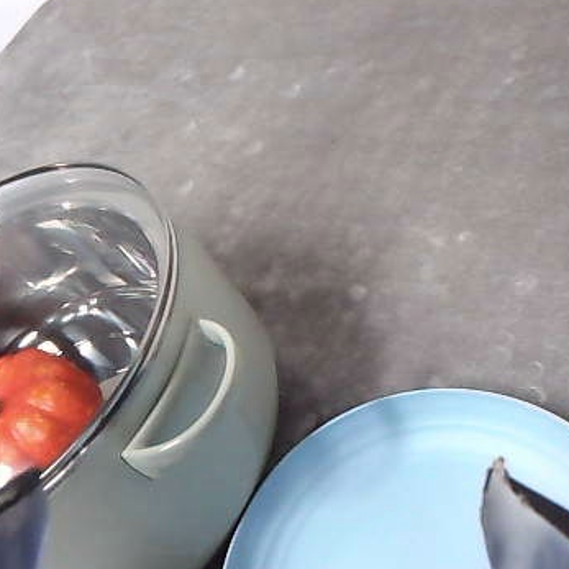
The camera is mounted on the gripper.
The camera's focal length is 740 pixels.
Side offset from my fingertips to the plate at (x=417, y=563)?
Right: 2.9 inches.
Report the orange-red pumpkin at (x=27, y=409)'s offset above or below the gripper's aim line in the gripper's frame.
Down: 3.7 inches.
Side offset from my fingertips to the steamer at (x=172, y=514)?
Left: 1.7 inches.
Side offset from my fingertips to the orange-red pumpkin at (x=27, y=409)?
Left: 4.7 inches.
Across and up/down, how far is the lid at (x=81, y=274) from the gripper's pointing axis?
Left: 4.5 inches and down: 2.0 inches.
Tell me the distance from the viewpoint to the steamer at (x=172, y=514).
13.4 inches.
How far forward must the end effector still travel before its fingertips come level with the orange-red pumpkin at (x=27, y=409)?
8.8 inches.
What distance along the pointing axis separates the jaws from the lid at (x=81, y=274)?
12.8 inches.
